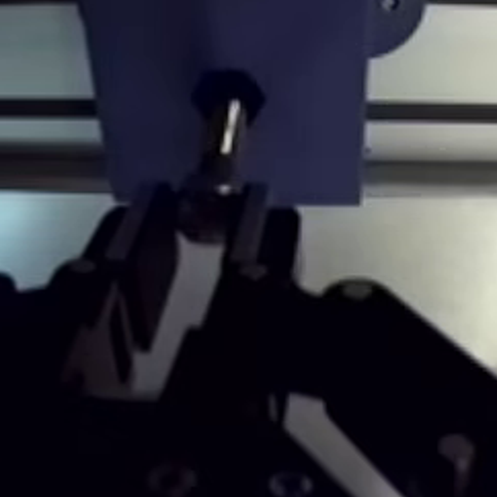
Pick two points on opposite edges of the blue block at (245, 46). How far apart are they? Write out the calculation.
Actual span: about 7.3 cm
Opposite edges: (89, 46), (368, 46)
Span in pixels = 368 - 89 = 279 px
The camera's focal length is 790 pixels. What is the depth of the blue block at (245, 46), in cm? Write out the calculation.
Distance = focal length * actual span / span in pixels = 790 * 7.3 / 279 = 20.7 cm
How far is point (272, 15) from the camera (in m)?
0.20
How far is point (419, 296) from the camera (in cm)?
34.3
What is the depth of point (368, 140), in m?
0.30
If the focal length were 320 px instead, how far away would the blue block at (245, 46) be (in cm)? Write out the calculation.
Distance = focal length * actual span / span in pixels = 320 * 7.3 / 279 = 8.4 cm
